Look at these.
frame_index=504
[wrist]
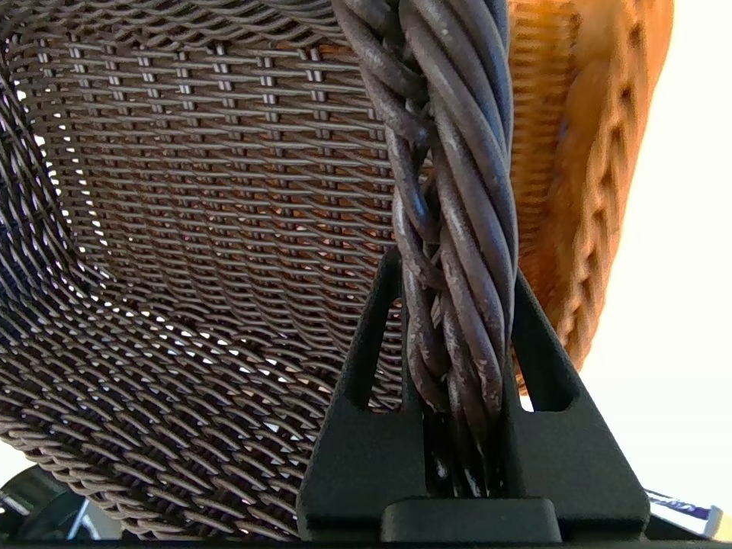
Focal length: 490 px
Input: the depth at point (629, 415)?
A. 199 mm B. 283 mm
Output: B. 283 mm
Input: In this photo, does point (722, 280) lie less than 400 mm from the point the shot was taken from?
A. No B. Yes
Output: B. Yes
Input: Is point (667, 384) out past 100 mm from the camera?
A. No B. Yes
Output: B. Yes
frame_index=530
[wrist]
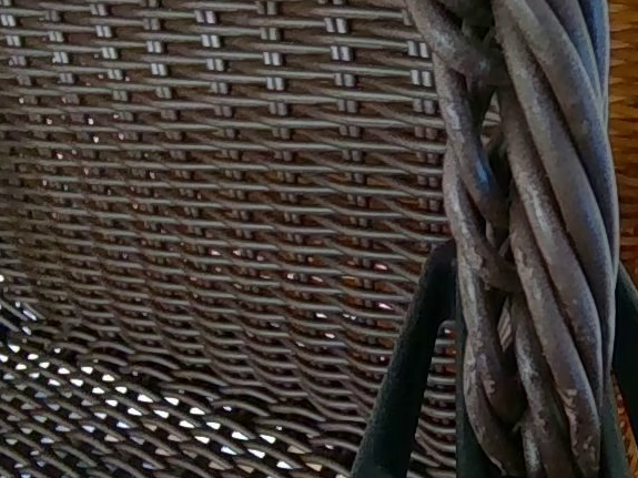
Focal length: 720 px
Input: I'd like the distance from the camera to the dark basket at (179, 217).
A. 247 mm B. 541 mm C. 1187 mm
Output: A. 247 mm
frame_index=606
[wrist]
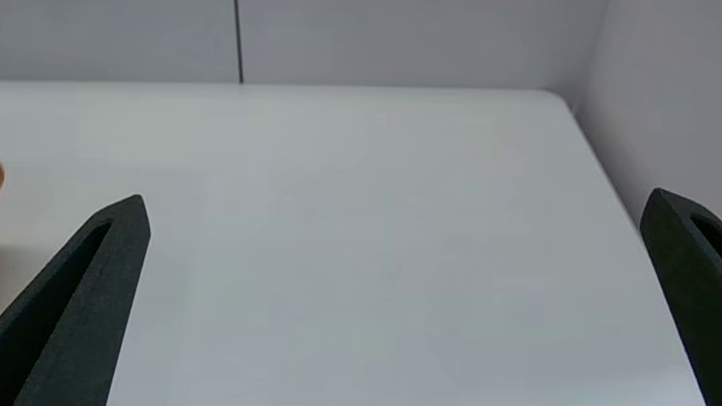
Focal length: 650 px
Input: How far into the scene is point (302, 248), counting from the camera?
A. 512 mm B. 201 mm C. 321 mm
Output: A. 512 mm
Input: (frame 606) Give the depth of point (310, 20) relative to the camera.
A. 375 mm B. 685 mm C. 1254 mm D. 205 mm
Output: B. 685 mm
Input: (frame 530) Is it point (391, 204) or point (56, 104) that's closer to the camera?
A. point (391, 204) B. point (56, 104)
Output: A. point (391, 204)
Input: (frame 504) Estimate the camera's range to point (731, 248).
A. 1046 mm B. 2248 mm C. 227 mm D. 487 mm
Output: C. 227 mm
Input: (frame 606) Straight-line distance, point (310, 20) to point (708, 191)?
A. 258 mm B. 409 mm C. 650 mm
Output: B. 409 mm
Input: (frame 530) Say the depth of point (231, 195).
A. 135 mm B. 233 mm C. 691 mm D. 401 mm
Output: B. 233 mm
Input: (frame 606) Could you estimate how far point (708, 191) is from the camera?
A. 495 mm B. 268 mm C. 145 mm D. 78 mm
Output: A. 495 mm
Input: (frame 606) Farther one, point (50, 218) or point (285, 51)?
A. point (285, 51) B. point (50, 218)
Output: A. point (285, 51)
